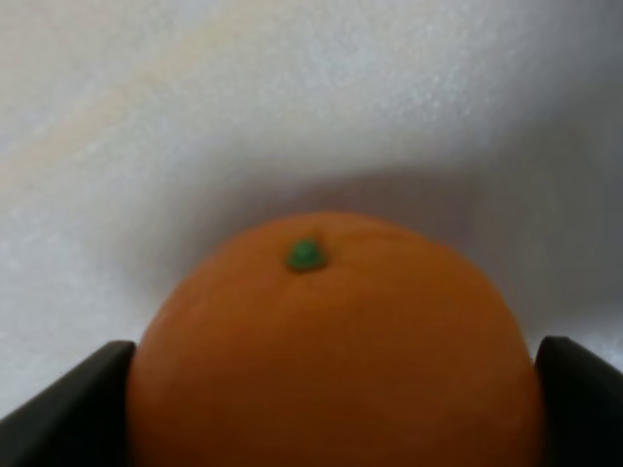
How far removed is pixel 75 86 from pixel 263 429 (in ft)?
0.28

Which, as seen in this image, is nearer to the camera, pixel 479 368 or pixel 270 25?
pixel 479 368

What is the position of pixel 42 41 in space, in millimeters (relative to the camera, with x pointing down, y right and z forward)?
(-39, -55, 122)

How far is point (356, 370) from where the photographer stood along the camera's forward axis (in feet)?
0.27

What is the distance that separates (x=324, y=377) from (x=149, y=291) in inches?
2.82

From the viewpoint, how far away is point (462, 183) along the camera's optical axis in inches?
5.24

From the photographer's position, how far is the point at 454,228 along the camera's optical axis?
0.14 metres

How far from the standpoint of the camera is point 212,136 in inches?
5.08

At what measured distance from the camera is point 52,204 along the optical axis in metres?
0.13

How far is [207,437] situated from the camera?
0.08m

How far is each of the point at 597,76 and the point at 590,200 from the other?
0.03 m

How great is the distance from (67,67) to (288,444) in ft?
0.30

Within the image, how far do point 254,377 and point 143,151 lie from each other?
0.07m

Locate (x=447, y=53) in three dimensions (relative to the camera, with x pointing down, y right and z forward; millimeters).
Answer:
(-37, 29, 124)

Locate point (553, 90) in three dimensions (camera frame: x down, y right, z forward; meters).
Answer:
(-0.030, 0.052, 0.127)

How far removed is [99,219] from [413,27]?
0.262 feet

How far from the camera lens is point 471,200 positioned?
5.30 inches

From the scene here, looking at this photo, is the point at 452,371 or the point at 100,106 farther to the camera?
the point at 100,106

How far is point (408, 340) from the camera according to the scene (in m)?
0.08

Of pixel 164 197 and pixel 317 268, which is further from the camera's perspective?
pixel 164 197

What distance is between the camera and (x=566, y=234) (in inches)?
5.41
